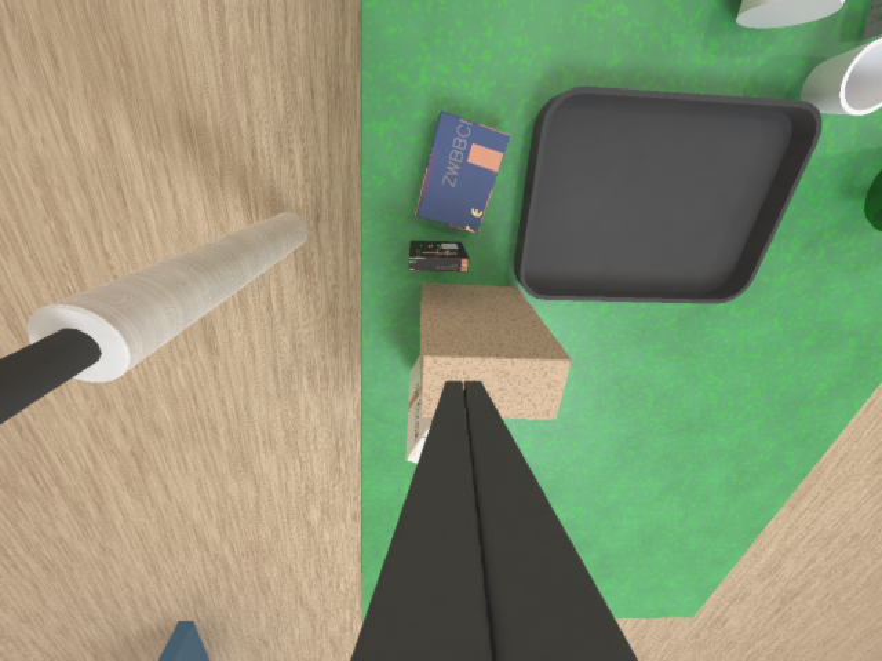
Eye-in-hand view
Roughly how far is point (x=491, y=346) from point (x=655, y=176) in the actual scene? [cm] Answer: about 24 cm
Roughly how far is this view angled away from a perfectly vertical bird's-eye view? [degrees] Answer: about 27 degrees
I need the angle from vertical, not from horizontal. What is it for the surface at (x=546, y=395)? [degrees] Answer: about 90 degrees
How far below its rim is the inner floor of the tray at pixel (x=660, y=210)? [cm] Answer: about 2 cm
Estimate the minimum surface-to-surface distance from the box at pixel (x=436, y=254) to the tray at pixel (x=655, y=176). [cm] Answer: about 6 cm
